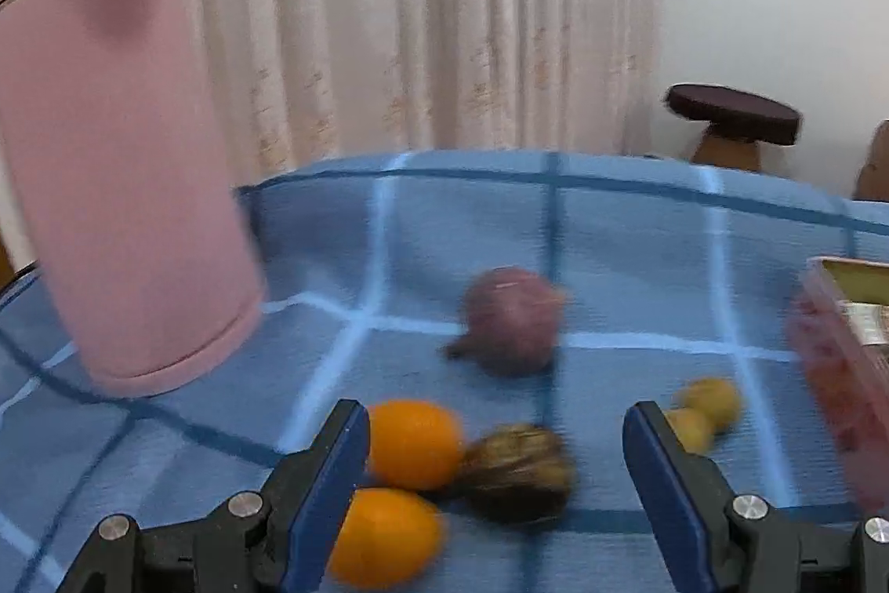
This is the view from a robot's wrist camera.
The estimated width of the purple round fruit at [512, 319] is 1.8 inches.
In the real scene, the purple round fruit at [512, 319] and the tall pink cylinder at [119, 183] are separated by 7.5 inches, point to point.
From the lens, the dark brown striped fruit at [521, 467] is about 6.2 inches away.
